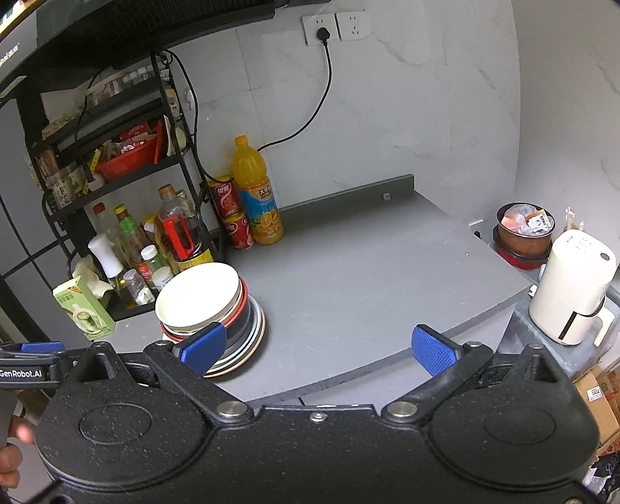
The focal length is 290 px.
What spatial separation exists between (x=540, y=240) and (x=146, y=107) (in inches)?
45.66

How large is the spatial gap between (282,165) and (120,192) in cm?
44.1

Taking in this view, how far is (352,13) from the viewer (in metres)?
0.52

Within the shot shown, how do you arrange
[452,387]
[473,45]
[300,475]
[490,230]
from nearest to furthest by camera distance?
[300,475] < [452,387] < [473,45] < [490,230]

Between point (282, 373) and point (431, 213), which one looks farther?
point (431, 213)

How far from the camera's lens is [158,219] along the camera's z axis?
57.6cm

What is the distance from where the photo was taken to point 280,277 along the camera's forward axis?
61.6cm

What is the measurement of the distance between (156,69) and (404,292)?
641 mm

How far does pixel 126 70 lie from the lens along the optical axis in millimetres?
443

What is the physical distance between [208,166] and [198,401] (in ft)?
2.29

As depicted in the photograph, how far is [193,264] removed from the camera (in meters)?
0.56

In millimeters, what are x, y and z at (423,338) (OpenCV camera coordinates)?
(45, 36, 113)

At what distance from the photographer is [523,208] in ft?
2.68

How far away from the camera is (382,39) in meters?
0.58

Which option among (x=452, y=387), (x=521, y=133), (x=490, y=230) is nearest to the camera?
(x=452, y=387)

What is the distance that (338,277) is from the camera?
0.58 meters

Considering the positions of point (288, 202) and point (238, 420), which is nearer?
point (238, 420)

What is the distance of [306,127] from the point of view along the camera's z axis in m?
0.67

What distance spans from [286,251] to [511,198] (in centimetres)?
97.9

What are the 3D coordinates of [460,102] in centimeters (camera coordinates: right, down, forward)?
(44.1, -47.8, 72.4)

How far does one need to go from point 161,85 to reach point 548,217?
3.731ft

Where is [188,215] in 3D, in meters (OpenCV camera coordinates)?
(-0.266, -0.081, 0.539)
